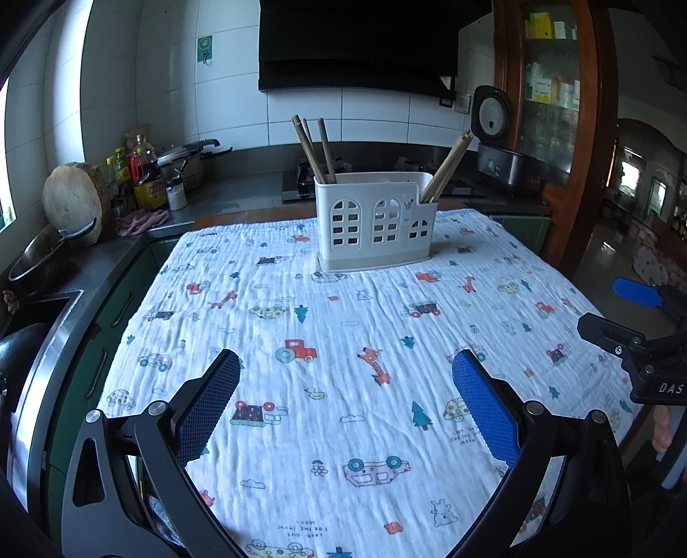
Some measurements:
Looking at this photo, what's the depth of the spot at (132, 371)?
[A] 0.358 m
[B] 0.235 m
[B] 0.235 m

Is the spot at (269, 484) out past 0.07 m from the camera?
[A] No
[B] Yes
[B] Yes

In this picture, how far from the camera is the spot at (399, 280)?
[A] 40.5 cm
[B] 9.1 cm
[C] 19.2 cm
[A] 40.5 cm

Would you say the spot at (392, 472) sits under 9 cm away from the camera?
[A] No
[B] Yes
[A] No

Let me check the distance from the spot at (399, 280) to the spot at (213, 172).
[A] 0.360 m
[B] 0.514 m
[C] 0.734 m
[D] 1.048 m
[D] 1.048 m

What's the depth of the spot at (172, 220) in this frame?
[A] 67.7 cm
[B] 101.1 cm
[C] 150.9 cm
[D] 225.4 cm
[A] 67.7 cm

